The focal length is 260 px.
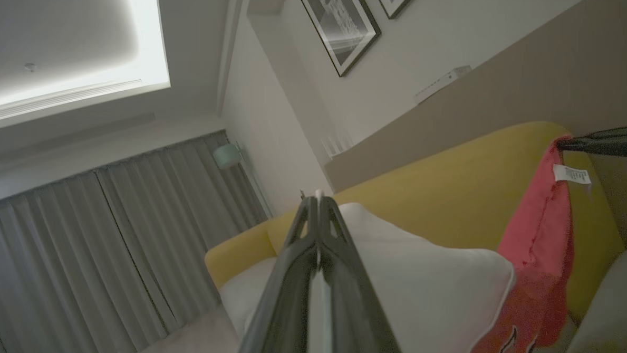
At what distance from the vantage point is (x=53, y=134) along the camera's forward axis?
8.131 ft

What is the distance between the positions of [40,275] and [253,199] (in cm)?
230.2

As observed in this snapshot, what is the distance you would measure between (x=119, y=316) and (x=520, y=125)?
3616 mm

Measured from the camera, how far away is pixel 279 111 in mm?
2042

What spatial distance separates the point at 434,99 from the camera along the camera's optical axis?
98.9cm

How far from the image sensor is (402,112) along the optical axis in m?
1.454

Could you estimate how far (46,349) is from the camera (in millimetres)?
2269

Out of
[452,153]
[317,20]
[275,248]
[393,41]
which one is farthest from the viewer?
[275,248]

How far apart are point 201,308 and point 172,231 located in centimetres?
95.8

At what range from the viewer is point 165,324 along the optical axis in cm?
273.0

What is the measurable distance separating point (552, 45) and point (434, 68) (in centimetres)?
60.8

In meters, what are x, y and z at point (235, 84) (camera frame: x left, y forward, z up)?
(0.785, 2.634, 0.930)

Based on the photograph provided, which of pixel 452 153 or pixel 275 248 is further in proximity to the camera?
pixel 275 248

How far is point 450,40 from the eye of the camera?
1141mm

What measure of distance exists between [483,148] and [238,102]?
8.268 ft

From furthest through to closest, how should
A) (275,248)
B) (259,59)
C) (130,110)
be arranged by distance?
(130,110), (275,248), (259,59)

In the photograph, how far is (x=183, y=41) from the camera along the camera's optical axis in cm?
223.9

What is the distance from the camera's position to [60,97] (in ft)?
6.962

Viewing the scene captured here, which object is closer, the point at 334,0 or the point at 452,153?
the point at 452,153

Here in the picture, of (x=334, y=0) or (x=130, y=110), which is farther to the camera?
(x=130, y=110)

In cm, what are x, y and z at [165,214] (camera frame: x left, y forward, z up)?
(175.8, 302.6, -45.1)

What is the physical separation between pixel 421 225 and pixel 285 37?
5.982 ft

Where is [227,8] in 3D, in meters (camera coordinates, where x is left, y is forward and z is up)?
(0.705, 2.125, 1.378)
